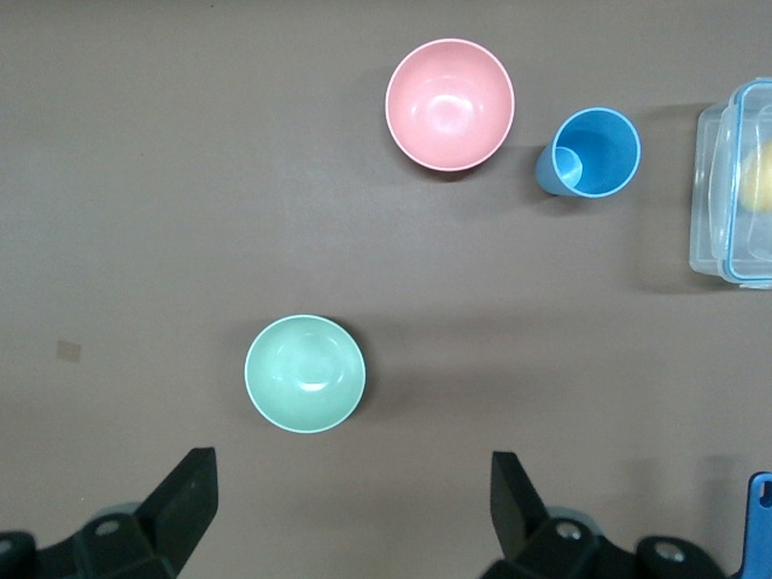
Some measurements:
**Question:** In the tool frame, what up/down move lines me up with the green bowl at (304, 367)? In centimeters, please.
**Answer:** Down: 8.0 cm.

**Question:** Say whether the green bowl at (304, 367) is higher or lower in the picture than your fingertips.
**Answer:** Higher.

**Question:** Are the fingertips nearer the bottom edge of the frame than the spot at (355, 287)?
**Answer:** Yes.

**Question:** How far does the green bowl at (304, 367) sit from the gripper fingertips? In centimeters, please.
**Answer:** About 42.0 cm.

